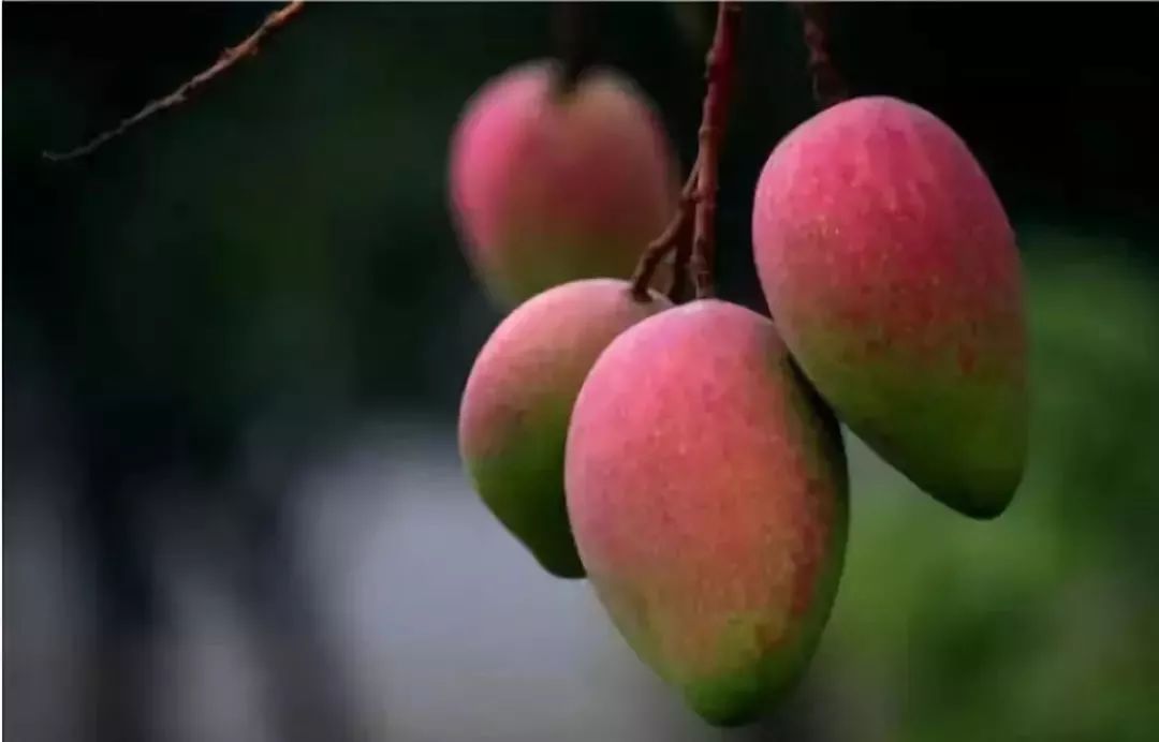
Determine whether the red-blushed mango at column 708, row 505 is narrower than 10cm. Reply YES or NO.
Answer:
YES
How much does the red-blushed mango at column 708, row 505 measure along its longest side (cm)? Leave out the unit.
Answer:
11.8
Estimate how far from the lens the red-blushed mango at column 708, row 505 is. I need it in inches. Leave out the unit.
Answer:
27.1
